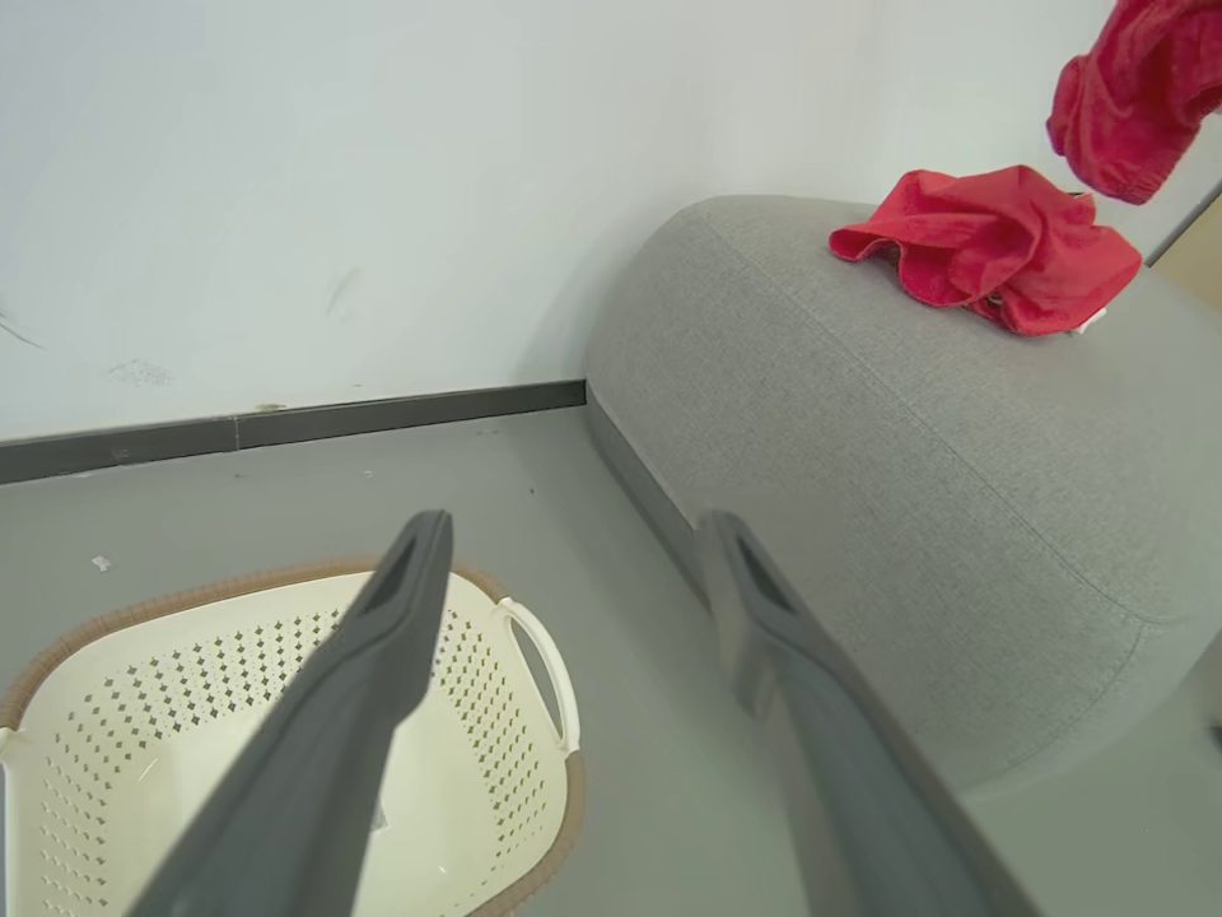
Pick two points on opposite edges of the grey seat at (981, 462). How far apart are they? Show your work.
True size ≈ 51.6 cm
Edges: (678, 214), (1206, 647)
Size in pixels = √((1206 − 678)² + (647 − 214)²) = 683 px
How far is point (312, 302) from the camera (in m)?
0.558
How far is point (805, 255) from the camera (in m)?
0.526
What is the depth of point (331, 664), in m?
0.074
